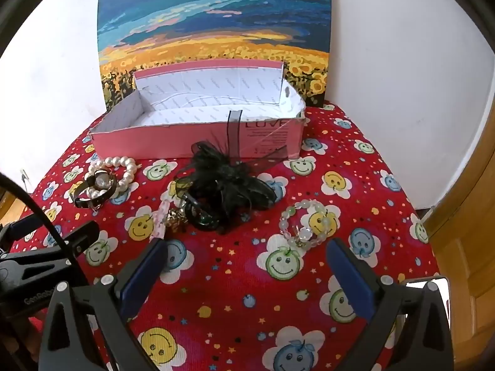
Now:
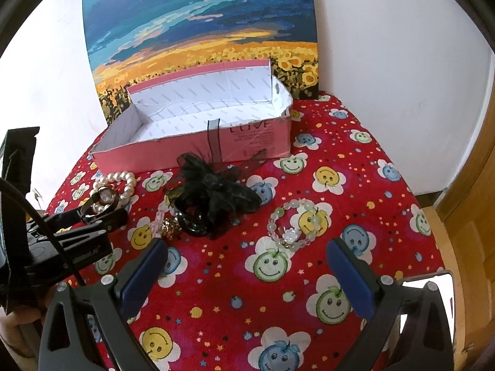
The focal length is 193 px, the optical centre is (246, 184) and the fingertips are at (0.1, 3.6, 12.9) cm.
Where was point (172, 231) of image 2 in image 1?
[178, 222]
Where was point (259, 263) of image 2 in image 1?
[271, 261]
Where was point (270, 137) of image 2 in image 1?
[284, 137]
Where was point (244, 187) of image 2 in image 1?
[260, 182]
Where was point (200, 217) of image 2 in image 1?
[209, 210]
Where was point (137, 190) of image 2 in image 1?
[138, 177]
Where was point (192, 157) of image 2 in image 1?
[208, 146]
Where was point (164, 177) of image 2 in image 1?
[168, 167]
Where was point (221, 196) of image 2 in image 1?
[237, 189]
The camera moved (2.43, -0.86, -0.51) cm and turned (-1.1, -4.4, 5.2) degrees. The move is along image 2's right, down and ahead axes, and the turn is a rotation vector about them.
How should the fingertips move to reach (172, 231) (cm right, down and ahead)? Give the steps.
Same point in image 1: (178, 222)
Lens distortion: too large to triangulate
Depth ~ 15.7 cm
Right of the camera ~ -6.5 cm
Down from the camera ~ 4.1 cm
From the fingertips = (right, down, depth) - fingertips = (-6.5, 4.1, 15.7) - (0.1, 3.6, 12.9) = (-6.6, 0.5, 2.8) cm
Would closing now pinch that exact spot? no
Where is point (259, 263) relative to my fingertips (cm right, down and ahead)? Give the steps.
Same point in image 1: (271, 261)
Lens distortion: small
Corrected for the turn = (271, 261) rotated by (1.1, 4.4, -5.2) degrees = (293, 255)
Shift in x = 293 - 259 = 34 px
Pixels from centre = 293 - 246 = 47 px
Depth = (focal length * move right - pixels from centre * move ahead) / shift = (193 * 2.43 - 47 * (-0.51)) / 34 = (468.99 - (-23.97)) / 34 = 492.96 / 34 = 14.5 cm
Right of the camera ~ 1.0 cm
Down from the camera ~ 6.4 cm
From the fingertips = (right, down, depth) - fingertips = (1.0, 6.4, 14.5) - (0.1, 3.6, 12.9) = (0.9, 2.8, 1.6) cm
Would closing now pinch that exact spot? no
